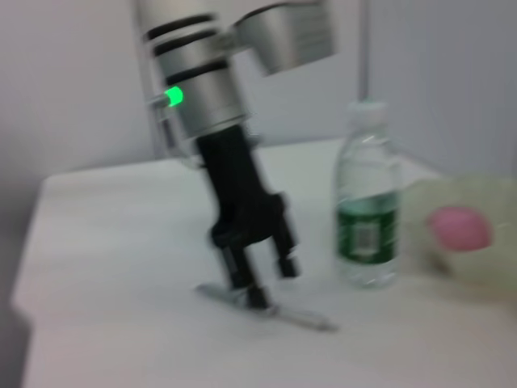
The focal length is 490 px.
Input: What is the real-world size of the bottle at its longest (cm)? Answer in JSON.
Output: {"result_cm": 17.9}
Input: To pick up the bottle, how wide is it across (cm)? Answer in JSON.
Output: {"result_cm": 5.7}
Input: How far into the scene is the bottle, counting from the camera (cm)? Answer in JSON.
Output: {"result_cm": 43.6}
